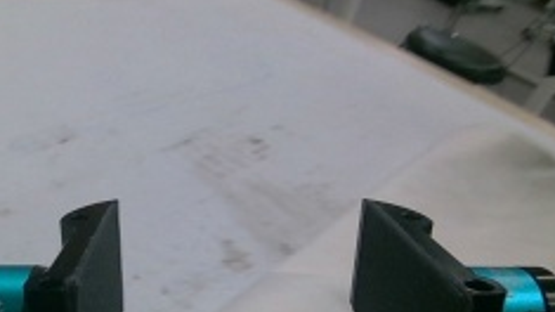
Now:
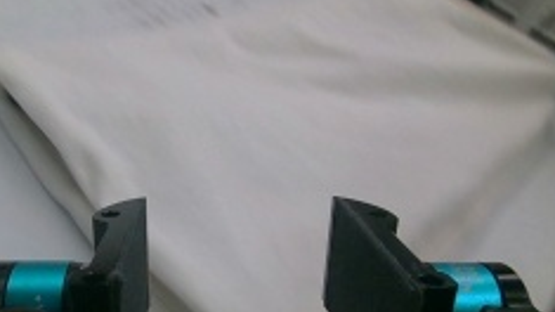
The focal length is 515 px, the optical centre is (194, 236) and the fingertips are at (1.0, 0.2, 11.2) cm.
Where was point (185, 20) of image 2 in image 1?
[236, 156]
